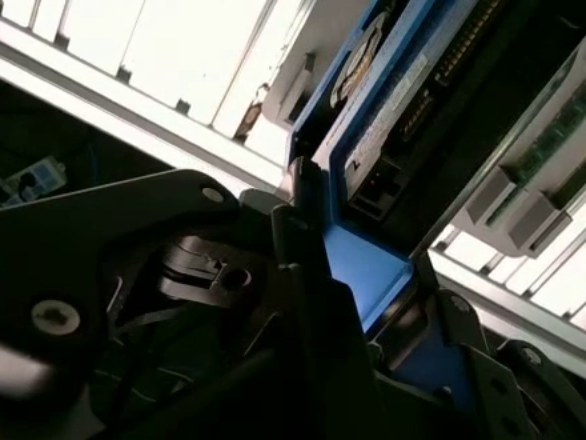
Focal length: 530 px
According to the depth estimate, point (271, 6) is 30.6 centimetres from the camera.
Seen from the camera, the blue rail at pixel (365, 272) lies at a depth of 13.4 centimetres.
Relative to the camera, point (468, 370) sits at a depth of 9.6 centimetres.
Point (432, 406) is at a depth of 9.0 centimetres.
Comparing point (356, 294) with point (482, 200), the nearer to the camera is point (356, 294).
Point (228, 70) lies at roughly 32.4 centimetres from the camera.
